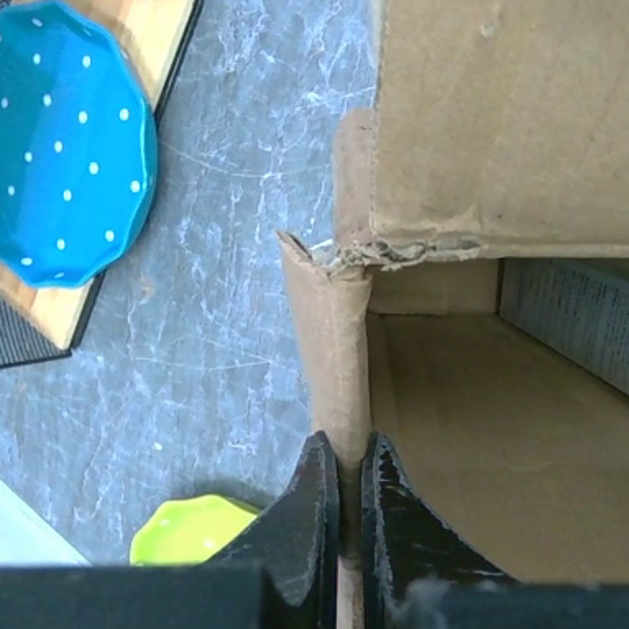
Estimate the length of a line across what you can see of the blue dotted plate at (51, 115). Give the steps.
True size ~ 19.3 cm
Opposite edges: (34, 2), (74, 286)
Size in pixels = sqrt((74 - 34)**2 + (286 - 2)**2) = 287 px
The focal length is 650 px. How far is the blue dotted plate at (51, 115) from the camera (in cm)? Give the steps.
Distance = focal length * true size / size in pixels = 650 * 19.3 / 287 = 43.7 cm
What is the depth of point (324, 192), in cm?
41.2
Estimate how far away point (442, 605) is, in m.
0.033
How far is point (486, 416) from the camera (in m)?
0.237
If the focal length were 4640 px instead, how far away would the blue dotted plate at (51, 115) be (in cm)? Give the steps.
Distance = focal length * true size / size in pixels = 4640 * 19.3 / 287 = 312.0 cm
